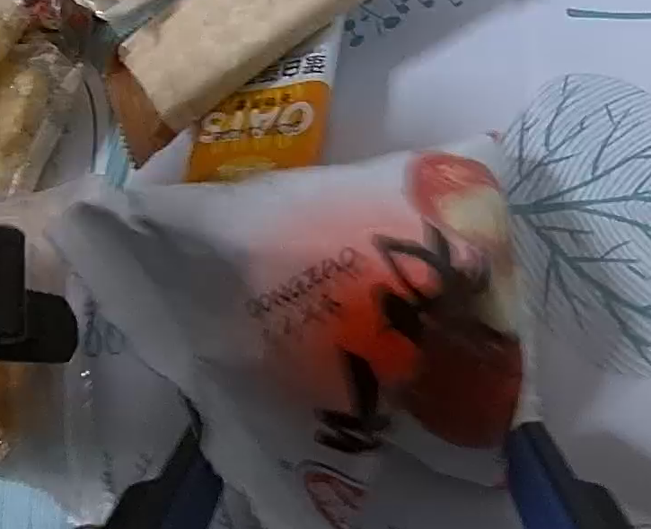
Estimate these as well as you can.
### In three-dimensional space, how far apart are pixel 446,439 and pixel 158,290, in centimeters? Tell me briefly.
The distance from pixel 446,439 to pixel 158,290 is 6.8 centimeters.

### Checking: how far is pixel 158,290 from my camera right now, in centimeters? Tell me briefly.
The distance between the lens and pixel 158,290 is 9.1 centimeters.

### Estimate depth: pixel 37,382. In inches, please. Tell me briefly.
The z-distance from the camera to pixel 37,382 is 6.3 inches.

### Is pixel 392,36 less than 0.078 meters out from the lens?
no

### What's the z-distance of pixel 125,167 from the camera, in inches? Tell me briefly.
In this image, the depth of pixel 125,167 is roughly 7.7 inches.

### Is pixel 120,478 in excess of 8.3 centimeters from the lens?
yes

